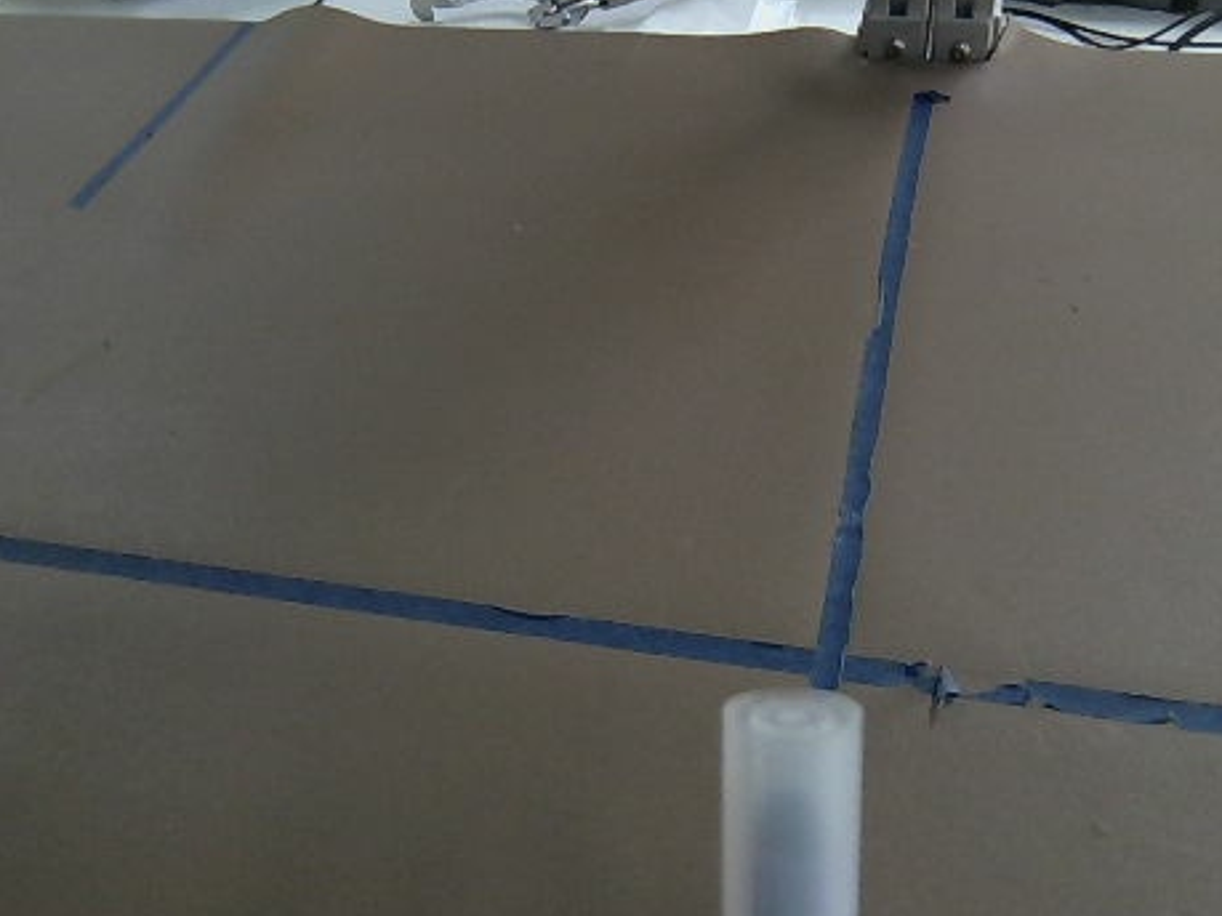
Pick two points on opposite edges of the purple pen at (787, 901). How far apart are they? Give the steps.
True size ≈ 1.5 cm
Opposite edges: (722, 901), (855, 901)
Apparent size = 855 - 722 = 133 px
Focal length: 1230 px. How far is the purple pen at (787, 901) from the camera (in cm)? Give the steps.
Distance from the camera = focal length · true size / apparent size = 1230 · 1.5 / 133 = 13.9 cm
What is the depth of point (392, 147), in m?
0.615
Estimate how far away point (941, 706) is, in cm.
36.6
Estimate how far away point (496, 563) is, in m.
0.419
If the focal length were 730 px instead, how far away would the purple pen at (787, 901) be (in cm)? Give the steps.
Distance from the camera = focal length · true size / apparent size = 730 · 1.5 / 133 = 8.2 cm
